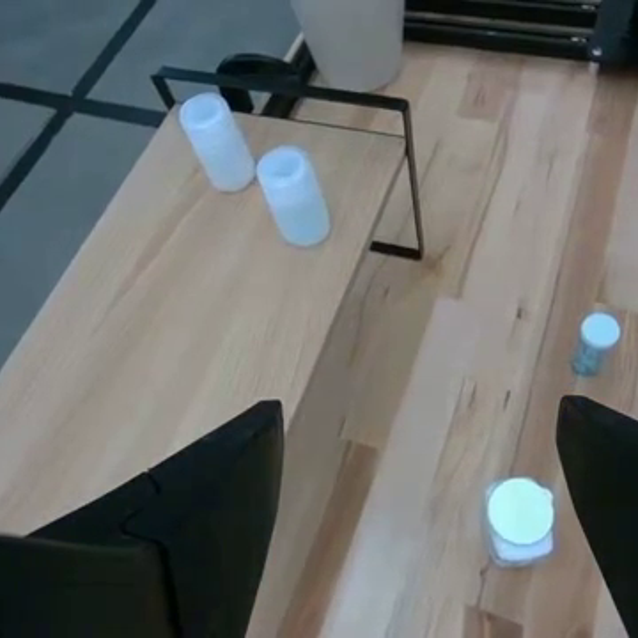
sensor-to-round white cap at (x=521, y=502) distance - 34.7 cm
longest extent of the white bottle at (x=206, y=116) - 6.6 cm
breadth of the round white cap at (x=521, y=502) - 3.9 cm
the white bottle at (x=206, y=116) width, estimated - 3.3 cm
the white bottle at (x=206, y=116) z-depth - 36.1 cm
